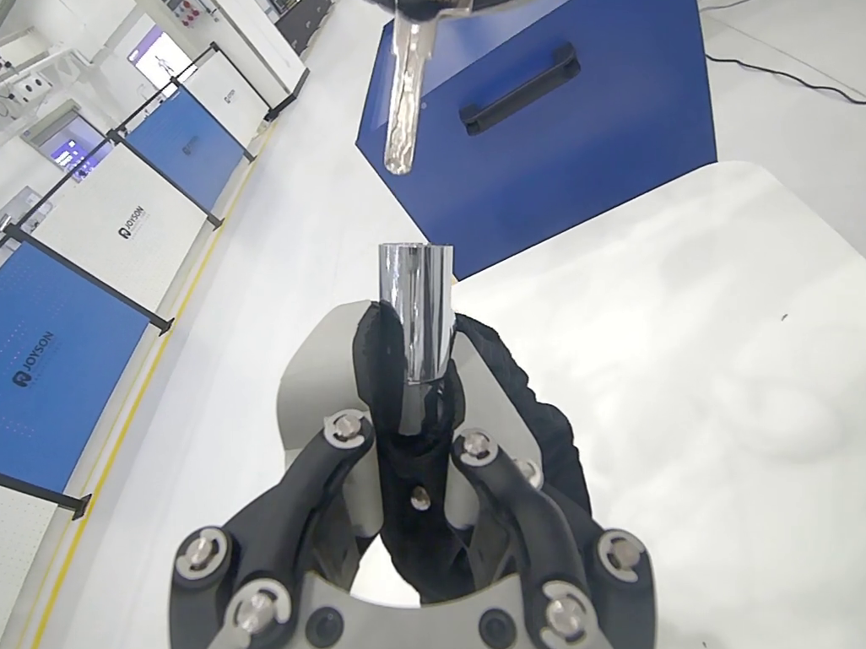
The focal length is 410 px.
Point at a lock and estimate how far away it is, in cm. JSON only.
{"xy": [414, 313], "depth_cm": 10.9}
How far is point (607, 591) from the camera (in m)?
0.065
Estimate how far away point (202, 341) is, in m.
2.639
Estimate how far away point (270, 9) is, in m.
6.036
